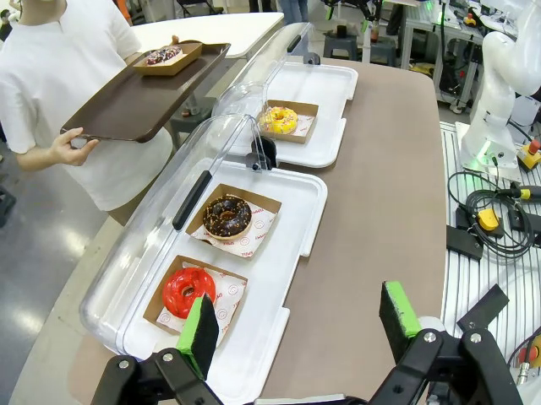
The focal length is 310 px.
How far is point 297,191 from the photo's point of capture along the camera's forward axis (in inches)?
24.23

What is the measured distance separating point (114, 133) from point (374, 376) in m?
0.582

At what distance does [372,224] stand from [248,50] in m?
0.927

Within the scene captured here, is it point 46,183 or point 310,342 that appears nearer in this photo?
point 310,342

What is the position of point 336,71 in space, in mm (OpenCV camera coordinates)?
(210, -425, 886)

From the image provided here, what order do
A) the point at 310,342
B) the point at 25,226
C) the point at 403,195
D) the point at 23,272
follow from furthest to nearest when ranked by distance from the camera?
the point at 25,226 > the point at 23,272 > the point at 403,195 > the point at 310,342

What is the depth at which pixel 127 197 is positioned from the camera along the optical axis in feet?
2.541

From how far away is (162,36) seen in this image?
1397mm

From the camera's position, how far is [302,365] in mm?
423

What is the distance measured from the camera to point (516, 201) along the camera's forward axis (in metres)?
0.686

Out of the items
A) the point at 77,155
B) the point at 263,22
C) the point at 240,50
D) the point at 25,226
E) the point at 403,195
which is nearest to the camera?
the point at 77,155

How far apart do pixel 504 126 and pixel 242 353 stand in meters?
0.907

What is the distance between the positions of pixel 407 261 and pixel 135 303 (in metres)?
0.447

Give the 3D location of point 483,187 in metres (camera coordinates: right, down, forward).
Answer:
(0.638, -0.055, 0.759)

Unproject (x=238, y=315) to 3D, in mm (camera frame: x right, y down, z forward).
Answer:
(-50, 179, 475)

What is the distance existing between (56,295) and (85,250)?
1.156ft

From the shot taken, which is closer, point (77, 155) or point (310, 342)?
point (310, 342)

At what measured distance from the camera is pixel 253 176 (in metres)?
0.642

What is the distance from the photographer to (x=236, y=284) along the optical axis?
0.506m

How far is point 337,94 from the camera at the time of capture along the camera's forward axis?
2.700 feet

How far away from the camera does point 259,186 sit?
0.629 metres

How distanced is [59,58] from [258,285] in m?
0.602

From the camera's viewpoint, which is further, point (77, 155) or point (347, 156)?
point (347, 156)
